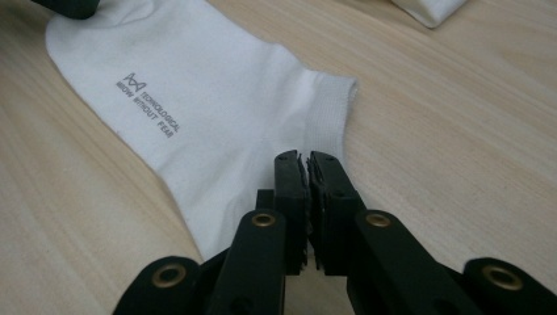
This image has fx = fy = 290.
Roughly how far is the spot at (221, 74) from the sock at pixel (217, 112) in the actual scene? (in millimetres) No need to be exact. 21 millimetres.
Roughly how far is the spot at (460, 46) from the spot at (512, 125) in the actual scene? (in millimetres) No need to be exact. 47 millimetres.
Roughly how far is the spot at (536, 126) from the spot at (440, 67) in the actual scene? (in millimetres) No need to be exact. 47 millimetres.
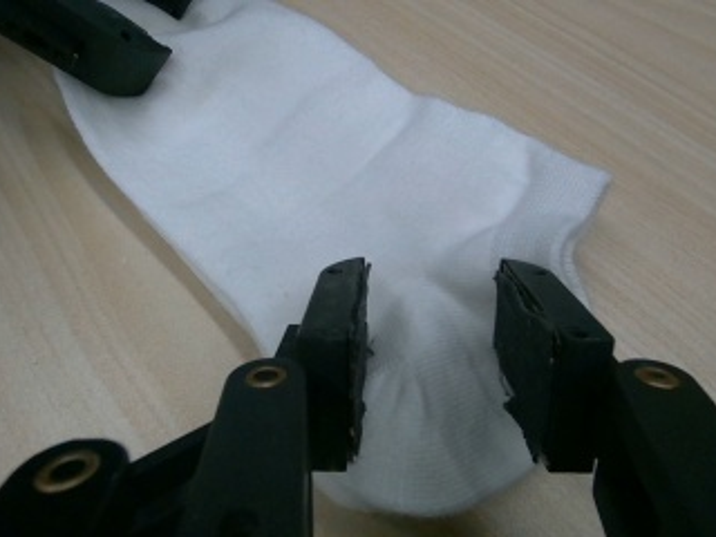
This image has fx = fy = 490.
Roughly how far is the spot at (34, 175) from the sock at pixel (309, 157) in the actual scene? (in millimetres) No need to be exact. 82 millimetres.
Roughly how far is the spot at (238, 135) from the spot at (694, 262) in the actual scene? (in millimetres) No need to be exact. 128 millimetres.
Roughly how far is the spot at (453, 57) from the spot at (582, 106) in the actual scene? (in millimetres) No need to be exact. 46 millimetres.
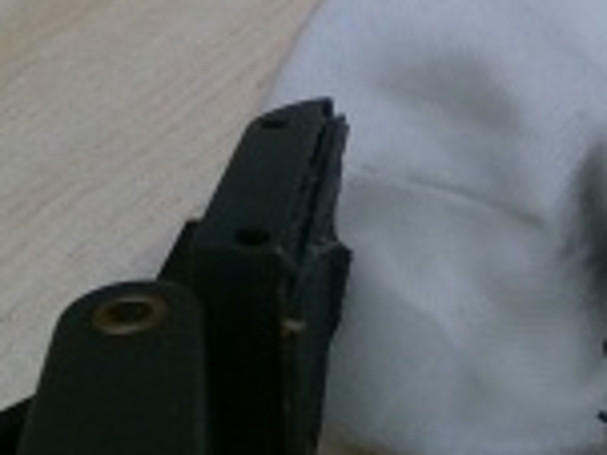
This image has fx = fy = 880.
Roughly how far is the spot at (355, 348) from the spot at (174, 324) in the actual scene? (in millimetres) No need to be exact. 29 millimetres.
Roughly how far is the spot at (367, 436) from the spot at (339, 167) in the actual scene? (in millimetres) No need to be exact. 29 millimetres.
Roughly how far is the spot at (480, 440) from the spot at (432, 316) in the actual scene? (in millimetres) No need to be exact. 14 millimetres.
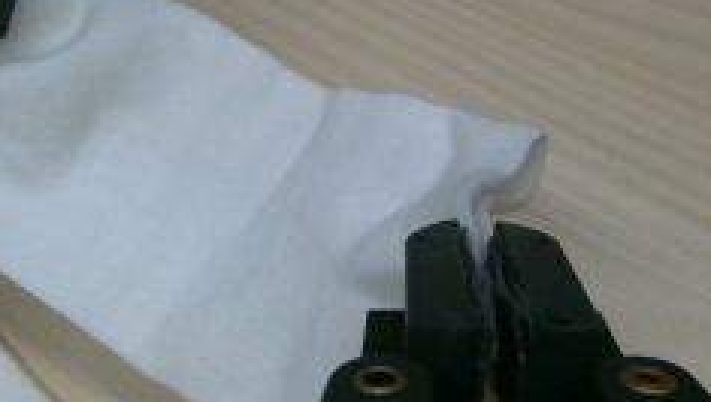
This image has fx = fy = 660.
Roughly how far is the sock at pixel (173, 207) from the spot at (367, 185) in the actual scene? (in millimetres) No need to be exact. 50 millimetres.
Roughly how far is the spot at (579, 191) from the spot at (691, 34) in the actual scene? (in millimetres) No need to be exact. 72 millimetres.
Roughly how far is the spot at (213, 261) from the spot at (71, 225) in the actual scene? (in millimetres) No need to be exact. 37 millimetres.
